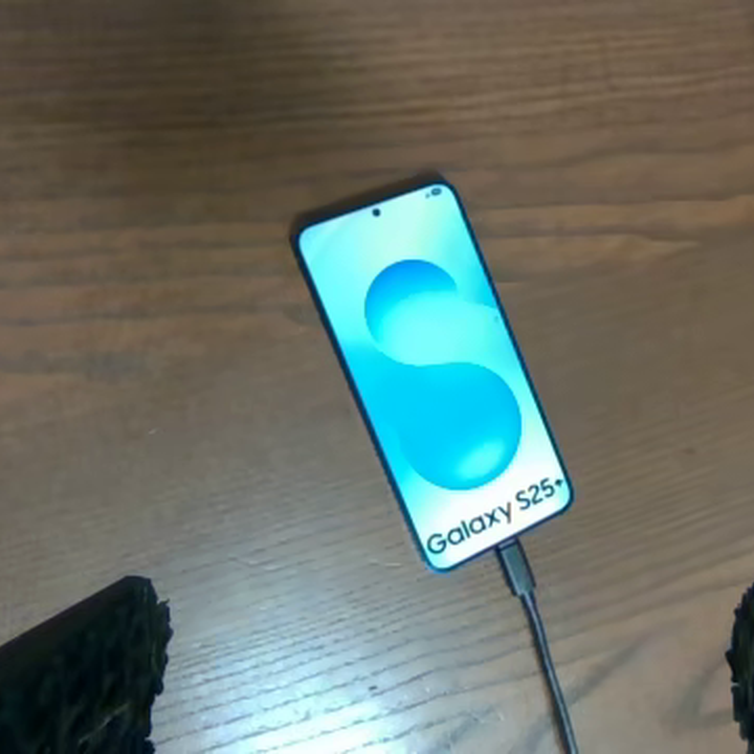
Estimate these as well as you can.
<question>left or right for the phone @ x=388, y=248</question>
<answer>left</answer>
<question>Along the tool's pointing axis, how far past the tip is the phone @ x=388, y=248? Roughly is fine.</question>
<answer>21cm</answer>
